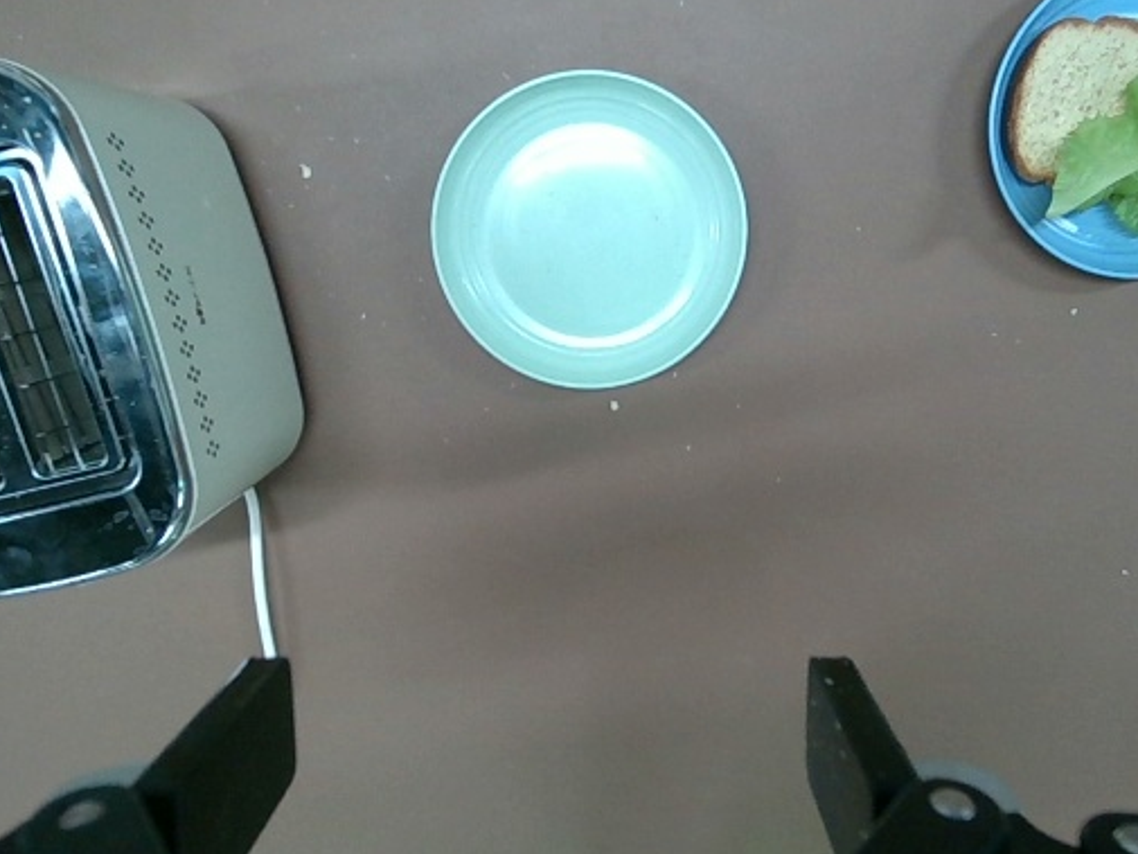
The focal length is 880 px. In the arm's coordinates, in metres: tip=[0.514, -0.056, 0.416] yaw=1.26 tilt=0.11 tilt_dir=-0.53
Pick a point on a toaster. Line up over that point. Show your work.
Toaster: pixel (77, 212)
Where the gripper would land: (607, 319)
Error right in the picture ≈ -0.234 m
Error up in the picture ≈ 0.081 m
Picture right, in the arm's axes = (cos(yaw), sin(yaw)) = (cos(1.26), sin(1.26)) = (0.306, 0.952)
Picture up, in the arm's axes = (-sin(yaw), cos(yaw)) = (-0.952, 0.306)
Move = error right · picture right + error up · picture up = -0.234 · (0.306, 0.952) + 0.081 · (-0.952, 0.306) = (-0.149, -0.198) m
Target = tip + move = (0.514, -0.056) + (-0.149, -0.198) = (0.365, -0.254) m
Distance to move = √((-0.149)² + (-0.198)²) = 0.248 m
Already lined up (within 0.02 m)? 0.248 ≥ 0.02, so no
